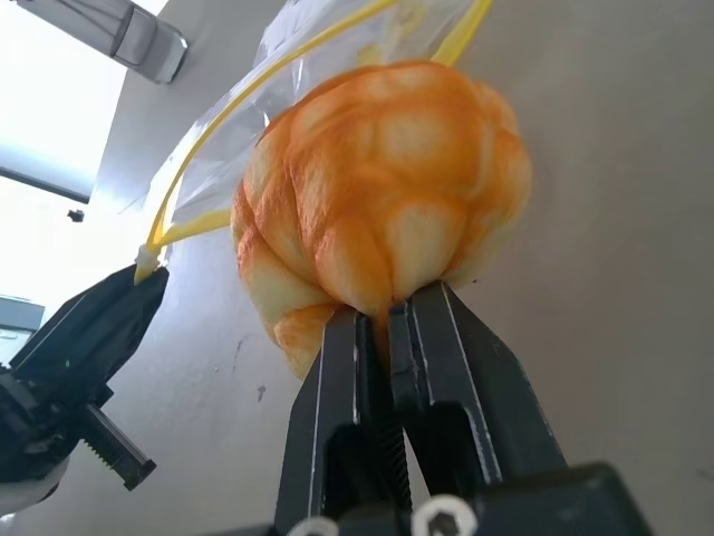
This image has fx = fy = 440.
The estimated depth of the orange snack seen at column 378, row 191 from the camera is 3 inches.
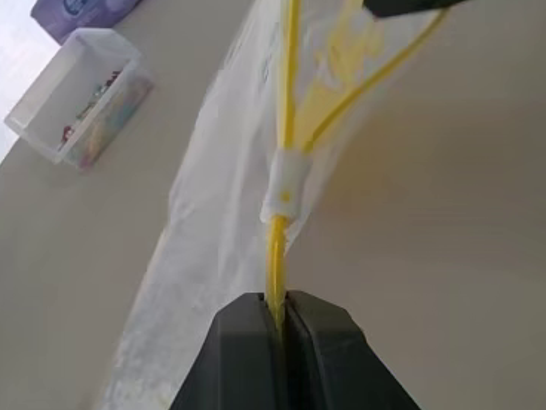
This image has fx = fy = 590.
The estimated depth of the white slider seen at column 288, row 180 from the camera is 4 inches.
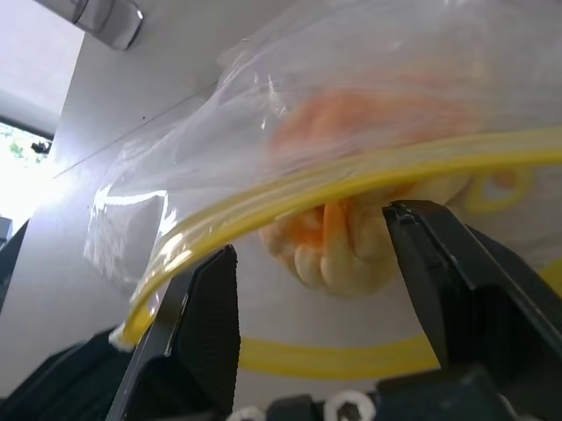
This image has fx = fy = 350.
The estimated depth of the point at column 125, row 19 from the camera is 17 inches.
